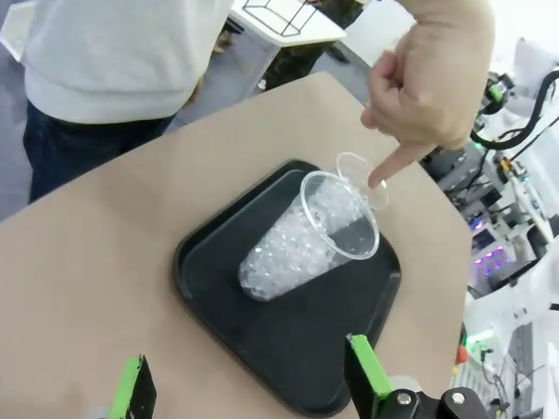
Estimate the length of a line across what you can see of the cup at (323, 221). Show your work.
True size ~ 13.5 cm
Edge pixels: (248, 254), (367, 203)
Apparent size = sqrt((367 - 248)**2 + (254 - 203)**2) = 129 px
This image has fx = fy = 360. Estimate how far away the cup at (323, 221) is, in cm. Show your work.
Distance = focal length * true size / apparent size = 360 * 13.5 / 129 = 37.7 cm
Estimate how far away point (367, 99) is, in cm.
315.6
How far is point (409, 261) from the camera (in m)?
0.60
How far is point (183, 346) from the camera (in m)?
0.34
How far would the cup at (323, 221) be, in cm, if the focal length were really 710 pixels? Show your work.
Distance = focal length * true size / apparent size = 710 * 13.5 / 129 = 74.3 cm
